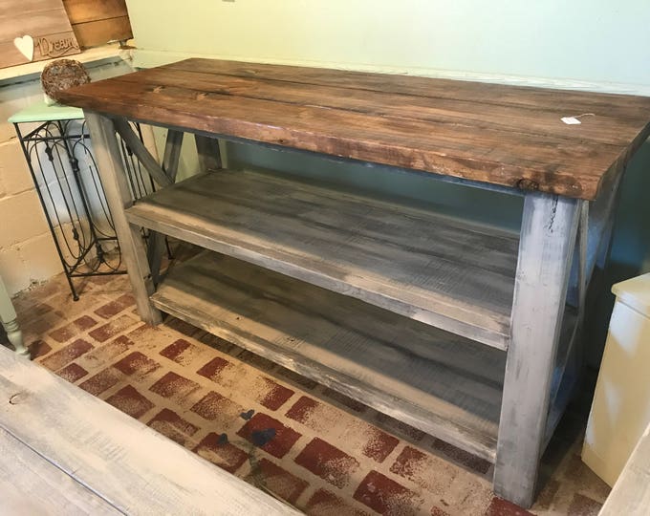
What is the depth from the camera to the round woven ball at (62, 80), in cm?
220.5
